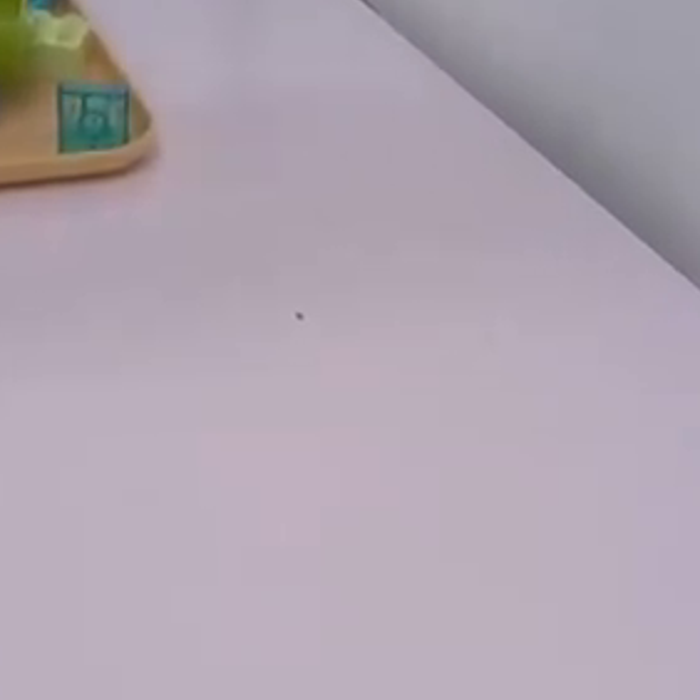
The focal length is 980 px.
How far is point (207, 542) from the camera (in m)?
0.298
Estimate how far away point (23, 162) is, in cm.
42.9
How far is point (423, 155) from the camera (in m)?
0.492
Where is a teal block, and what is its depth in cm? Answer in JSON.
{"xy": [95, 112], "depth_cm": 44.8}
